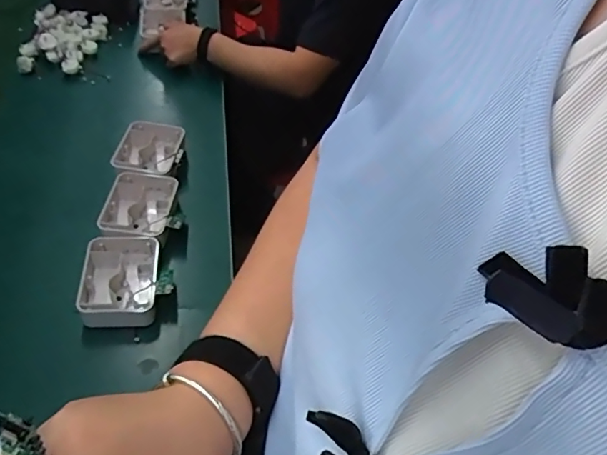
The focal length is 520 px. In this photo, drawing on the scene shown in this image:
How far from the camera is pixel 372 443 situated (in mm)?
205

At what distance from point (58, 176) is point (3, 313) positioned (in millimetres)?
265

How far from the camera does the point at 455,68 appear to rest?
221 mm

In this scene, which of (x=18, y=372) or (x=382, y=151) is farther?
(x=18, y=372)

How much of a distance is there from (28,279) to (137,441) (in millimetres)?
755

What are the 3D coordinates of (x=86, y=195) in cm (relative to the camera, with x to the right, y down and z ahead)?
(-41.3, -6.1, 95.6)

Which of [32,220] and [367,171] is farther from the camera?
[32,220]

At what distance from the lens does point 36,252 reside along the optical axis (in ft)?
2.944

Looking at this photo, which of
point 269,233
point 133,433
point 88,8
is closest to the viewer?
point 133,433

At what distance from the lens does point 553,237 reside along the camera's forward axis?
0.173 m

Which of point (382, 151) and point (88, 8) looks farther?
point (88, 8)

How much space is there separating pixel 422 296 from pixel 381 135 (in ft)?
0.276

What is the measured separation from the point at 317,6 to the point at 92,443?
2.855 feet

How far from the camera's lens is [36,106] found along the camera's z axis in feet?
3.068

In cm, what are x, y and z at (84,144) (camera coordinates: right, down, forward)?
(-42.0, -15.8, 95.8)

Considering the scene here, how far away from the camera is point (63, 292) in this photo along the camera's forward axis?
0.916 m

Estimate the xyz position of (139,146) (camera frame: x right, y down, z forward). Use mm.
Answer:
(-285, -139, 875)

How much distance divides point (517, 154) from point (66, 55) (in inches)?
41.31

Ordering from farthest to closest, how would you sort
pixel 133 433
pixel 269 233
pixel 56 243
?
pixel 56 243 > pixel 269 233 > pixel 133 433

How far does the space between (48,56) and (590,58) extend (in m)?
1.067

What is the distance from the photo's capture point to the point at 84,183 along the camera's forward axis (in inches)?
37.72

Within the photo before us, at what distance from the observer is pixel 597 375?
0.516 ft

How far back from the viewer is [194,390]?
28.8 cm
